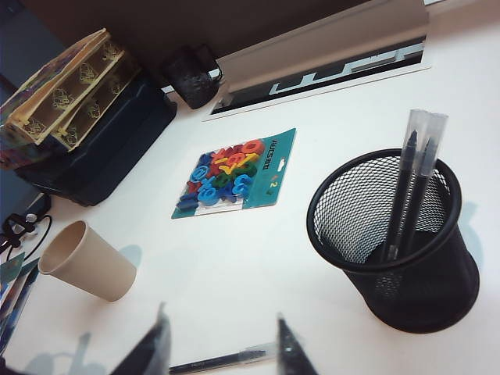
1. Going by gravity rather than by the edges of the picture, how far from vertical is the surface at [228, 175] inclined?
Roughly 89°
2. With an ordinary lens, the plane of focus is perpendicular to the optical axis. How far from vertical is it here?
Roughly 36°
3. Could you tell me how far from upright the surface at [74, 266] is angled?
Roughly 8°
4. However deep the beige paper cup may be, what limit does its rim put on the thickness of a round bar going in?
Roughly 7.0 cm
